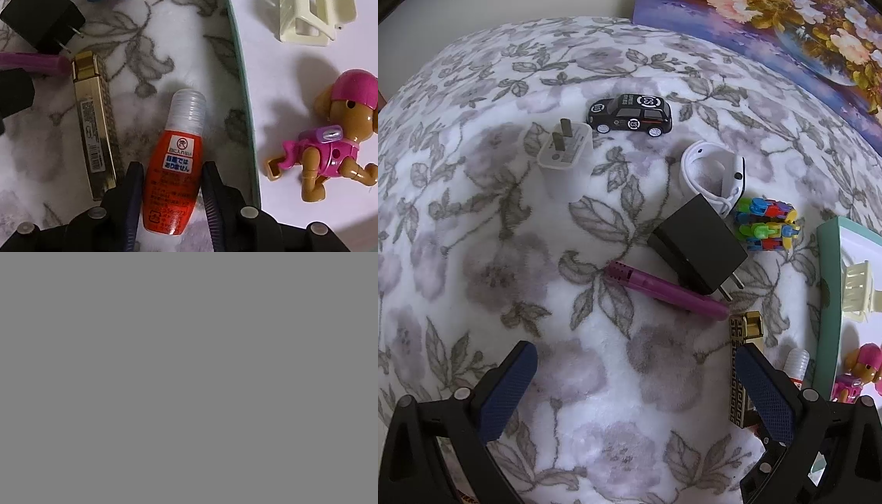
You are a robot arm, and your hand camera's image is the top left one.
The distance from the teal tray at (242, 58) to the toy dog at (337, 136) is 6 cm.
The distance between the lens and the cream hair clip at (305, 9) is 11 cm.
